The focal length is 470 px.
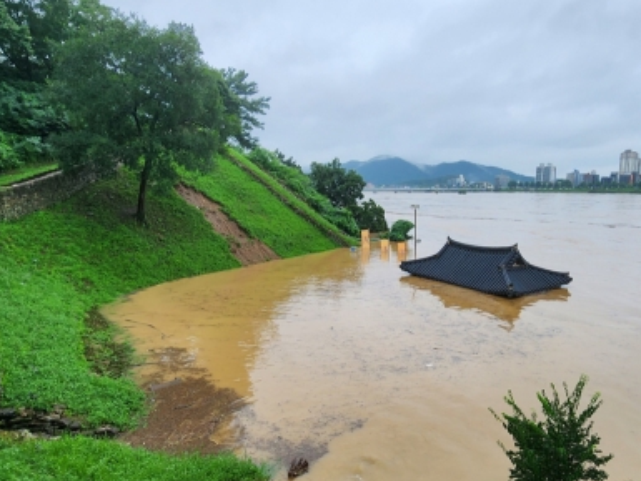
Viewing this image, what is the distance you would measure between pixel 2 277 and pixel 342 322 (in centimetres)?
1090

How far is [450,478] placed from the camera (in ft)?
26.0

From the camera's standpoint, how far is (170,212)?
28414 millimetres

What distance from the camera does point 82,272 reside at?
19806mm

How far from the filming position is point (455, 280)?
78.7 ft

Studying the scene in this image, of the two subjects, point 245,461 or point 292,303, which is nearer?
point 245,461

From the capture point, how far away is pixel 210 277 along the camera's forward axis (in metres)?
25.0

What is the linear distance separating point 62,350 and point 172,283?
432 inches

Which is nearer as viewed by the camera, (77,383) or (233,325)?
(77,383)

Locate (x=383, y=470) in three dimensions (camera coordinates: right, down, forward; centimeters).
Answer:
(118, 423, 826)

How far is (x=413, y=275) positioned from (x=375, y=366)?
14.0 metres

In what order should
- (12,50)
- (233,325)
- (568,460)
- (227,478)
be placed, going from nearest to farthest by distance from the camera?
(568,460), (227,478), (233,325), (12,50)

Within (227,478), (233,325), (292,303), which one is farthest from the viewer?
(292,303)

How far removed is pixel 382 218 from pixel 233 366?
36575mm

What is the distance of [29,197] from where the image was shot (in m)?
21.4

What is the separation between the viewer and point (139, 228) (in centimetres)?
2513

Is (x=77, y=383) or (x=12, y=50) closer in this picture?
(x=77, y=383)

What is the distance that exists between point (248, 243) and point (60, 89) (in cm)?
1291

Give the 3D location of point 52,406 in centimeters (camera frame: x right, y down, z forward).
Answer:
(-509, 324, 946)

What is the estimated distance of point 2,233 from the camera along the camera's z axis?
1866 centimetres

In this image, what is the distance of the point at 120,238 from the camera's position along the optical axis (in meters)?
23.5

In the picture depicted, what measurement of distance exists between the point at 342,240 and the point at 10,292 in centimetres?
2595

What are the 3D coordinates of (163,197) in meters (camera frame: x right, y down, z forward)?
(-8.85, -2.36, 28.73)
